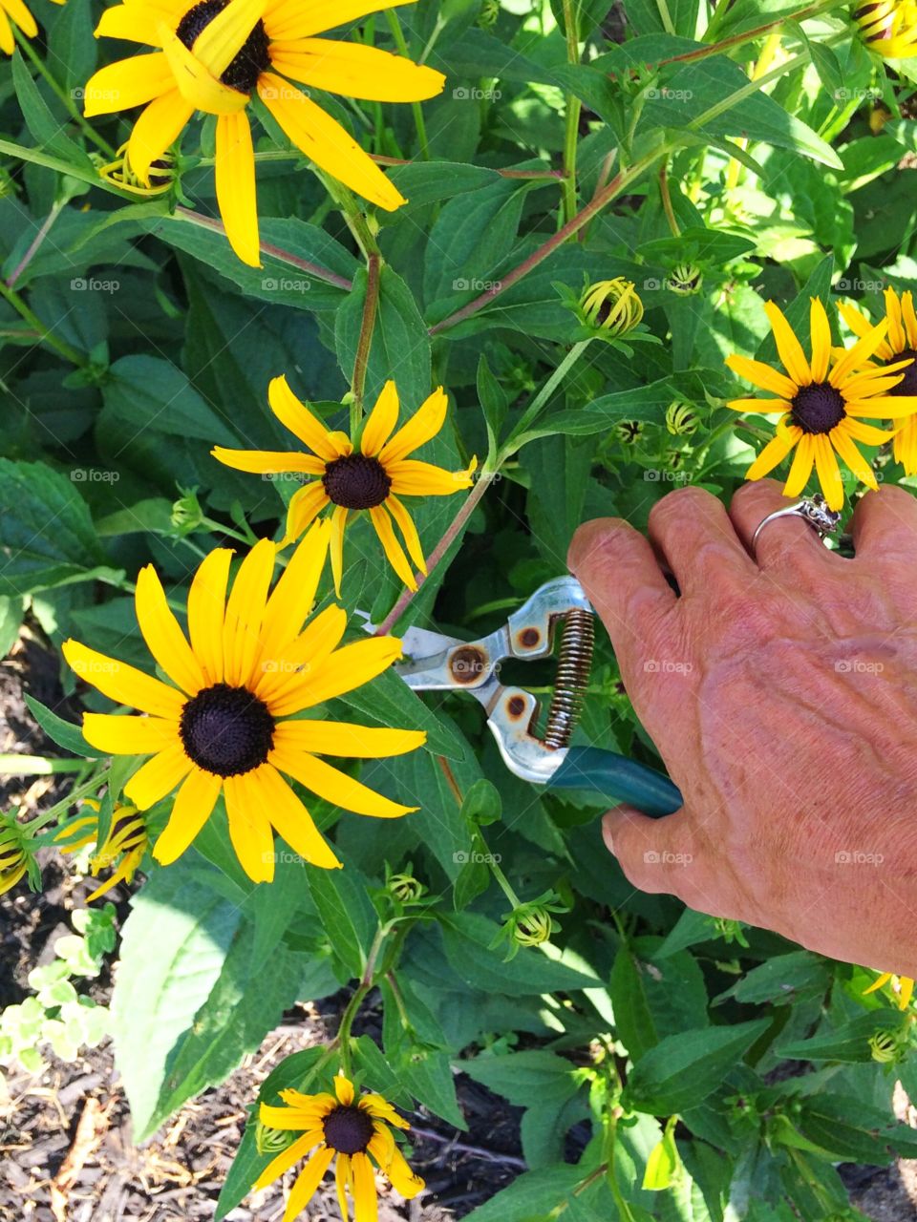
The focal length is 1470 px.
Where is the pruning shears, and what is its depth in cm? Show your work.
Location: (524, 709)
Edges: (410, 628), (669, 814)
Size in the image = √((669 − 410)² + (814 − 628)²) = 319 px
Real size ≈ 8.8 cm
Depth = focal length × real size ÷ size in the image = 1470 × 8.8 ÷ 319 = 40.6 cm
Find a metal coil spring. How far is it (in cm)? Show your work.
Location: (570, 676)
Edges: (557, 747), (584, 610)
Size in the image = √((584 − 557)² + (747 − 610)²) = 140 px
Real size ≈ 3.7 cm
Depth = focal length × real size ÷ size in the image = 1470 × 3.7 ÷ 140 = 38.9 cm
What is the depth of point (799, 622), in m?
0.400
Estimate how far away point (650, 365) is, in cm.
42.9
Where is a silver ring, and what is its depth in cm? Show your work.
Location: (807, 515)
Edges: (758, 523), (839, 512)
Size in the image = √((839 − 758)² + (523 − 512)²) = 82 px
Real size ≈ 2.3 cm
Depth = focal length × real size ÷ size in the image = 1470 × 2.3 ÷ 82 = 41.2 cm
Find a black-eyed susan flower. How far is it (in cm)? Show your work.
Location: (243, 706)
Edges: (221, 548), (269, 880)
Size in the image = √((269 − 221)² + (880 − 548)²) = 335 px
Real size ≈ 7.9 cm
Depth = focal length × real size ÷ size in the image = 1470 × 7.9 ÷ 335 = 34.7 cm
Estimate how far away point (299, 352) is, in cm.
55.1
